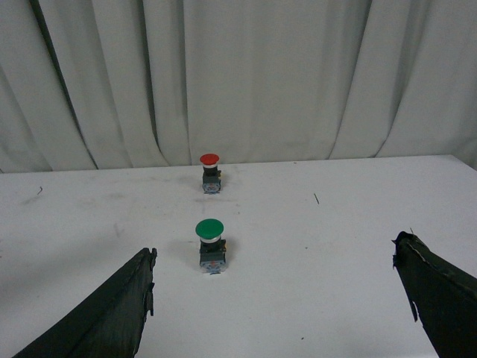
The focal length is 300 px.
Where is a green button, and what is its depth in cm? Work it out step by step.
Pixel: (209, 229)
Edge pixels: (195, 228), (223, 228)
Size in the image = 223 - 195 = 28 px
Real size ~ 3.9 cm
Depth = focal length * real size / size in the image = 300 * 3.9 / 28 = 41.8 cm
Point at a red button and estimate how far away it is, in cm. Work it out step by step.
Pixel: (207, 159)
Edge pixels: (200, 159), (218, 159)
Size in the image = 218 - 200 = 18 px
Real size ~ 3.8 cm
Depth = focal length * real size / size in the image = 300 * 3.8 / 18 = 63.3 cm
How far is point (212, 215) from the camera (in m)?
0.58
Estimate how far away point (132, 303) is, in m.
0.08
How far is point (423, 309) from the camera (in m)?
0.09
